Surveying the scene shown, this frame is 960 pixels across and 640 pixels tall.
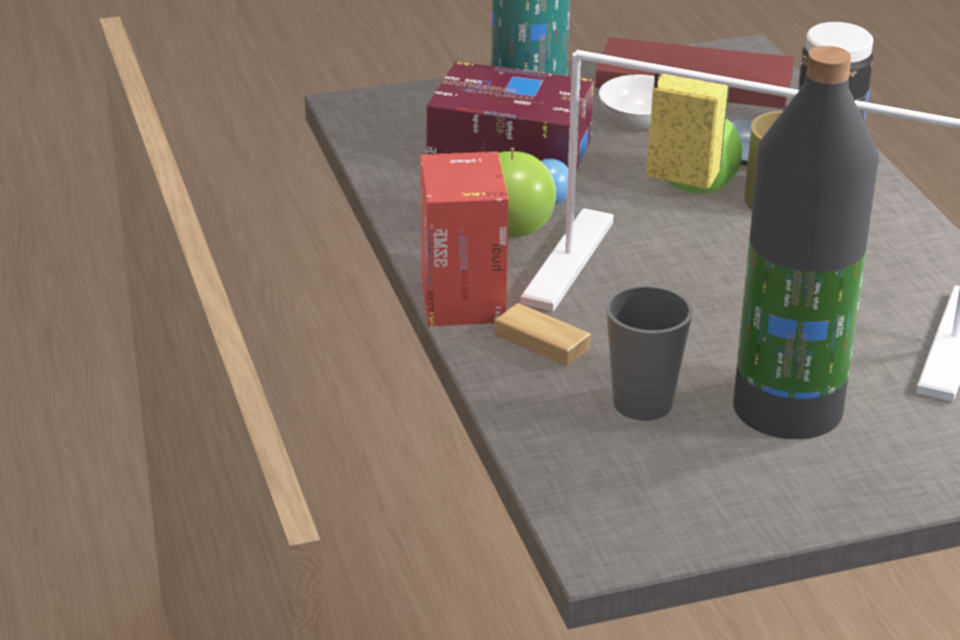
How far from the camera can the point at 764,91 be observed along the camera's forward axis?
5.205 feet

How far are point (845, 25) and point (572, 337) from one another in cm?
48.3

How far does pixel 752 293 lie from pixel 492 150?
0.438m

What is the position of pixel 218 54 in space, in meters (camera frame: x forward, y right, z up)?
(3.549, -0.472, 0.479)

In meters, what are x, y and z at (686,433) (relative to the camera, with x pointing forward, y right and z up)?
(1.545, 0.162, -0.089)

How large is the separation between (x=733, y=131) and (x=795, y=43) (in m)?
1.843

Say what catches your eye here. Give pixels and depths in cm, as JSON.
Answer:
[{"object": "bowl", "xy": [629, 100], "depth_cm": 199.6}]

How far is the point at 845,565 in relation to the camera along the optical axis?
145.0 centimetres

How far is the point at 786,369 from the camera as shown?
150.5cm

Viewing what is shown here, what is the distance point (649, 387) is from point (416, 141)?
0.503 metres

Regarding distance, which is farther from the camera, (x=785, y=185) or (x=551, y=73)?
(x=551, y=73)

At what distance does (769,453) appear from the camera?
1525mm

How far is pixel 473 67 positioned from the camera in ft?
6.308

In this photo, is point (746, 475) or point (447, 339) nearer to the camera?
point (746, 475)

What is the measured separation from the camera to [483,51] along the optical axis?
11.711 ft

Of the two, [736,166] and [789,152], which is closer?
[789,152]

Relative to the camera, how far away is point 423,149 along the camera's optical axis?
1925mm

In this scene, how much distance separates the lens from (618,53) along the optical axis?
81.03 inches
